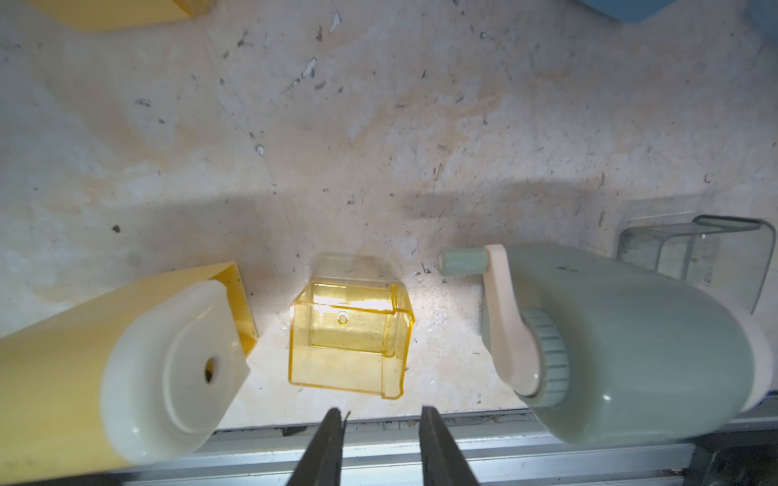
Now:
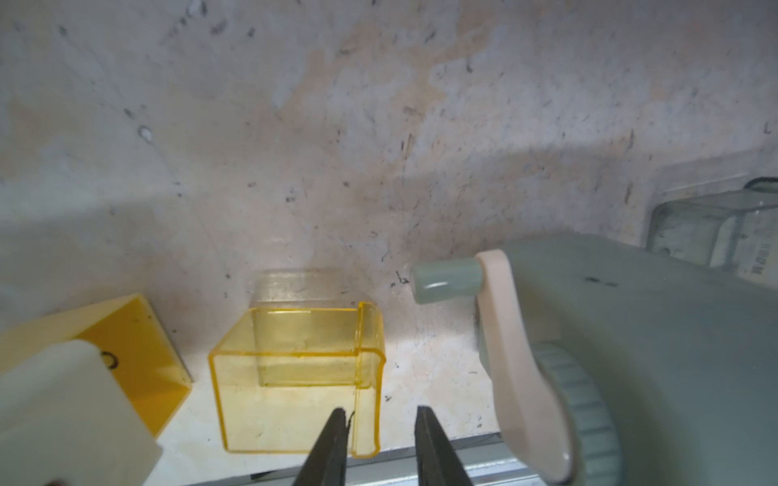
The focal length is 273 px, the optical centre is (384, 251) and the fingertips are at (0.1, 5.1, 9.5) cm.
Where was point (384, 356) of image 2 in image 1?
[413, 318]
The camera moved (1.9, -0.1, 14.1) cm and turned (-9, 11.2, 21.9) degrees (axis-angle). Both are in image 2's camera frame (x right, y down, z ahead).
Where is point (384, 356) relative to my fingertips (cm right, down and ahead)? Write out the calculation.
Match in image 1: (413, 318)
Lens distortion: small, but non-square pixels can throw off triangulation
Estimated depth ≈ 12.0 cm
Right of the camera ≈ 0.0 cm
Down from the camera ≈ 4.3 cm
Offset = (right, down, depth) - fingertips = (0.0, 4.3, 12.0) - (0.1, 5.1, 9.5) = (-0.1, -0.8, 2.5) cm
Is that point where the fingertips would close? no
